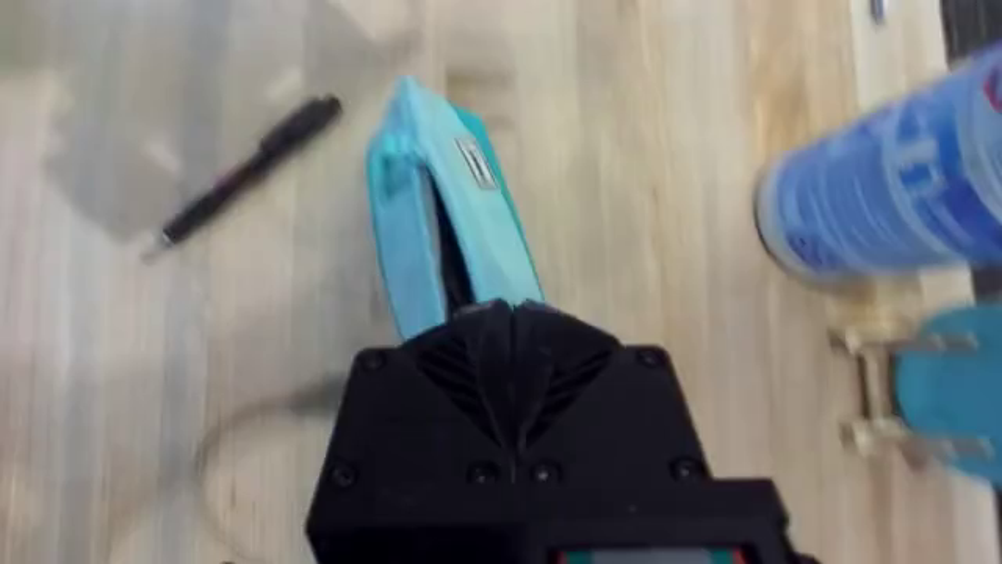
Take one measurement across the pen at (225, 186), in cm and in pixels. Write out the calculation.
Physical size: about 13.8 cm
Edge pixels: (152, 246), (335, 99)
Size in pixels = sqrt((335 - 152)^2 + (246 - 99)^2) = 235 px
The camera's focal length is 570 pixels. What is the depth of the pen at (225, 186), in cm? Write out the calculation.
Depth = focal length * physical size / size in pixels = 570 * 13.8 / 235 = 33.5 cm
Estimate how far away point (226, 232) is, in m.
0.340
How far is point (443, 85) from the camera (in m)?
0.379
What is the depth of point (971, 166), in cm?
25.8
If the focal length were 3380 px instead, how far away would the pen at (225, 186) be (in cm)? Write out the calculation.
Depth = focal length * physical size / size in pixels = 3380 * 13.8 / 235 = 198.5 cm
